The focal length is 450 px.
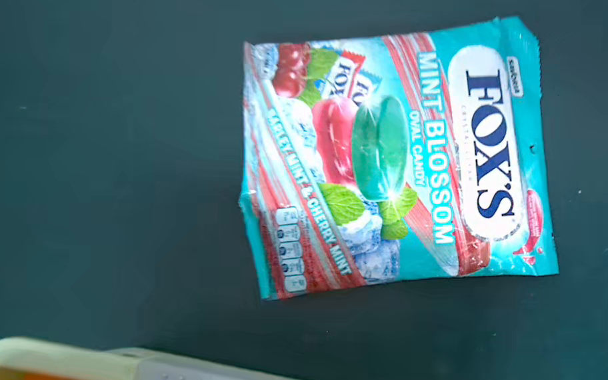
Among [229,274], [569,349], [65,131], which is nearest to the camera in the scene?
[569,349]

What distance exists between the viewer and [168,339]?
0.925 ft

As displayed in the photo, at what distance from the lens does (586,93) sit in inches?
9.74

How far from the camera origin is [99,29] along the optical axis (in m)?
0.333

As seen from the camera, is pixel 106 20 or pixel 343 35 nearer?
pixel 343 35

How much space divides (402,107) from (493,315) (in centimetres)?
12.2

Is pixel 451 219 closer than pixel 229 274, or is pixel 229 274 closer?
pixel 451 219

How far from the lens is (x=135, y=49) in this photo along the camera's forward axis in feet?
1.066

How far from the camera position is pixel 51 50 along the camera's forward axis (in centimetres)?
33.8

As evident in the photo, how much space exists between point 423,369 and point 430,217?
0.082 m

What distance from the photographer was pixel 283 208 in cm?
25.6

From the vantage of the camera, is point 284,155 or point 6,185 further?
point 6,185

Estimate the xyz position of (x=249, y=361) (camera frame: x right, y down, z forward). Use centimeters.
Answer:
(-3.0, 9.3, 26.7)

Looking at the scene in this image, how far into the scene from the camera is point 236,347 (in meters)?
0.271

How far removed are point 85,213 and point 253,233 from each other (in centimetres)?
11.0

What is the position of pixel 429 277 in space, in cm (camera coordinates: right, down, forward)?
(7.3, 4.7, 25.0)

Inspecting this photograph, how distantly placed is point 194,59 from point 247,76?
1.99 inches

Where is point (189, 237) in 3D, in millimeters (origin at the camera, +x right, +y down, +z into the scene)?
(-64, 28, 292)

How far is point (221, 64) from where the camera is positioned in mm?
310

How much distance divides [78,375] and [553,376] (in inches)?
8.90

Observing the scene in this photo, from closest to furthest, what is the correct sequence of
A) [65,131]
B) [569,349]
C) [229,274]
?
[569,349], [229,274], [65,131]

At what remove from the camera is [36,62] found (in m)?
0.338
